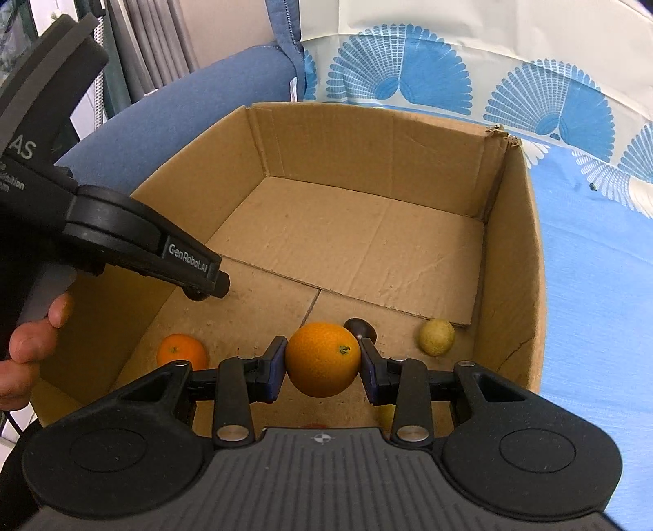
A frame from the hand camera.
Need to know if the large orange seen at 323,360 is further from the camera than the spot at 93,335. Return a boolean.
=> false
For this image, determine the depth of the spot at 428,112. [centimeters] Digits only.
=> 46.4
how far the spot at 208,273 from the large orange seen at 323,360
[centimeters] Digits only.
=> 6.8
